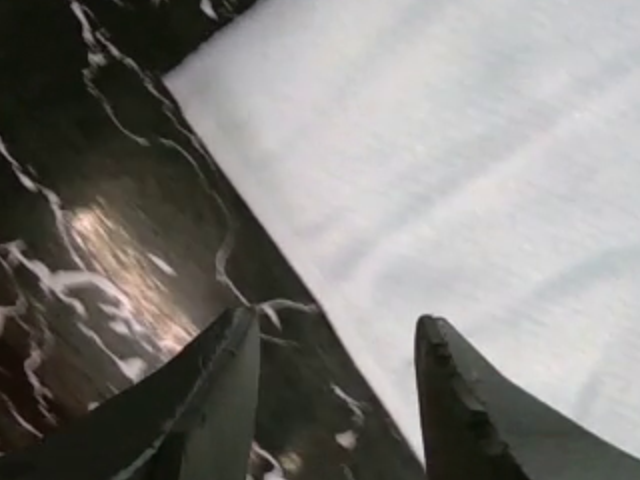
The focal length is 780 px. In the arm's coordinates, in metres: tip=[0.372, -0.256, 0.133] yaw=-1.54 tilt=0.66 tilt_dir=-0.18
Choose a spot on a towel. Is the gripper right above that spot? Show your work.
Towel: at (605, 107)
Going straight down, the gripper lands at: (283, 213)
Gap right in the image ≈ 0.113 m
Gap up in the image ≈ 0.036 m
Image right, in the arm's axes = (cos(yaw), sin(yaw)) = (cos(-1.54), sin(-1.54)) = (0.031, -1.000)
Image up, in the arm's axes = (-sin(yaw), cos(yaw)) = (1.000, 0.031)
Move = gap right × image right + gap up × image up = 0.113 × (0.031, -1.000) + 0.036 × (1.000, 0.031) = (0.040, -0.112) m
New position = tip + move = (0.372, -0.256) + (0.040, -0.112) = (0.412, -0.368) m
Length of the move = √(0.040² + (-0.112)²) = 0.119 m
Lined up (within 0.02 m)? 0.119 ≥ 0.02, so no
